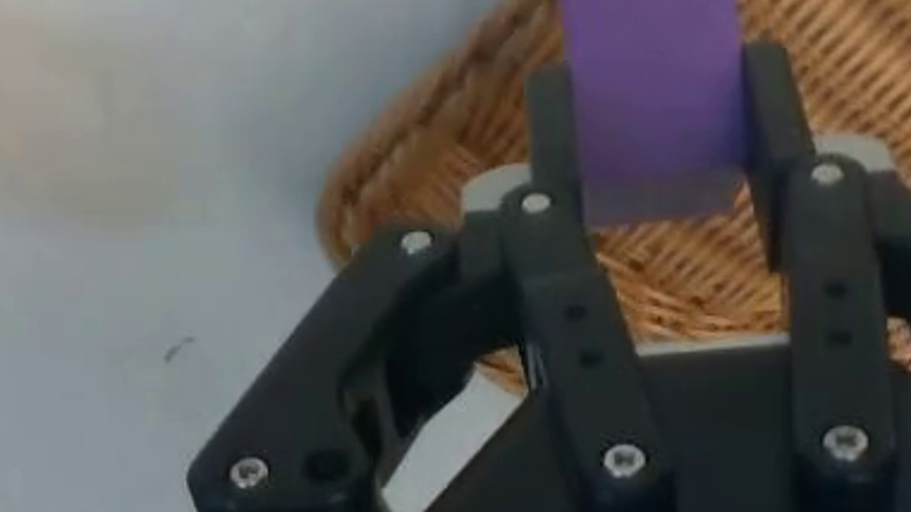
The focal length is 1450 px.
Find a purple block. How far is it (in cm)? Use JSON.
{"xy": [651, 17], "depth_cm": 21.6}
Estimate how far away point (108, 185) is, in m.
0.462
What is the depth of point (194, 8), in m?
0.420
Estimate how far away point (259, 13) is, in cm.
42.0
